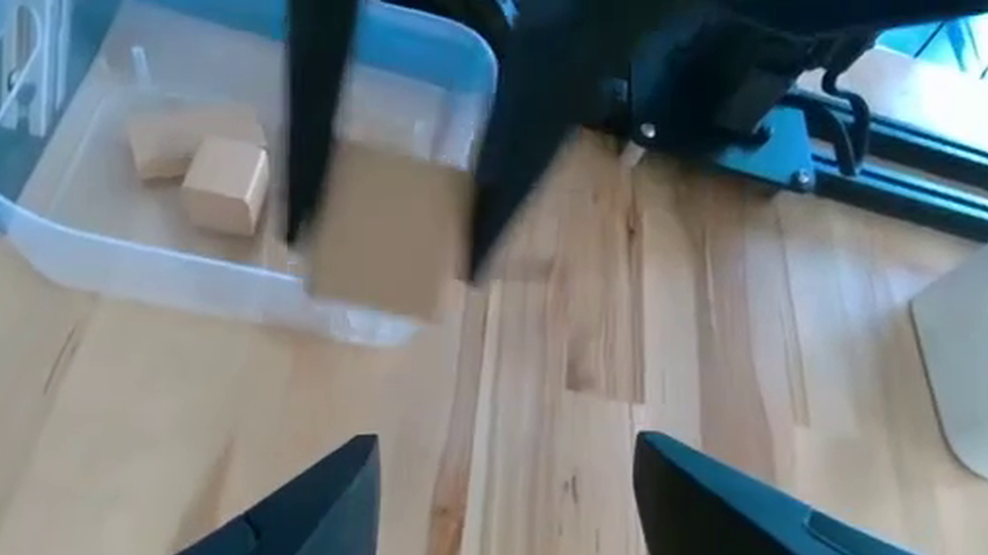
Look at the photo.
1. What's the grasp width for the tan block near 393,214 (cm)?
Around 2.8 centimeters, I'd say.
